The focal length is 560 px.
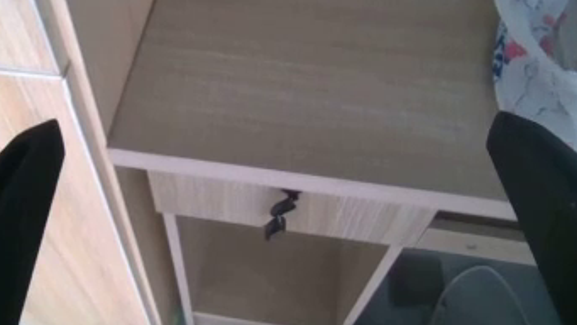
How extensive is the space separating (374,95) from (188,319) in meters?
0.649

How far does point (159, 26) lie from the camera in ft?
1.933

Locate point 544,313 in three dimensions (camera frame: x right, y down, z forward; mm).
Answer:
(518, 311, 1225)

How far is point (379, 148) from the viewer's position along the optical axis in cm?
53.4

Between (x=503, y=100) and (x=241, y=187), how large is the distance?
258mm

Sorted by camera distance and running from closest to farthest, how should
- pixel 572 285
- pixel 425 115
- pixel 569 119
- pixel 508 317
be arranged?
pixel 572 285 → pixel 569 119 → pixel 425 115 → pixel 508 317

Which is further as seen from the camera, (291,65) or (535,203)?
(291,65)

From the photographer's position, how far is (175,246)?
0.750 metres

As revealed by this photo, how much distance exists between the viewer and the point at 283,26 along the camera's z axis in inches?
23.97

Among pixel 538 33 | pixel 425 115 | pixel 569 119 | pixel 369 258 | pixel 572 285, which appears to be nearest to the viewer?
pixel 572 285

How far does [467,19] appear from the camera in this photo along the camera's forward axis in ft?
2.116

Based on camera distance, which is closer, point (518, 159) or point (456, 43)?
point (518, 159)

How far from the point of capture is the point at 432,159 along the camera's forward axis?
0.533 meters

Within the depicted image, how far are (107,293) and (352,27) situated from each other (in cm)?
50.8

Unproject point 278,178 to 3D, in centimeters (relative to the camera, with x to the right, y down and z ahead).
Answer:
(-1.0, 1.5, 51.3)

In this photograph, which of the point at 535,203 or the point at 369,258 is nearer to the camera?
the point at 535,203

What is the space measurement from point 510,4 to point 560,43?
2.75 inches

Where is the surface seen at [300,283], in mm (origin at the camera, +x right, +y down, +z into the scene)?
(20, 230, 1076)

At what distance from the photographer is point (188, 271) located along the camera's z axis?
872 mm

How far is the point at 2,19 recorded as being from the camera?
0.354 m

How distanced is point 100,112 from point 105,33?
68 millimetres

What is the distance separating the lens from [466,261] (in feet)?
4.163
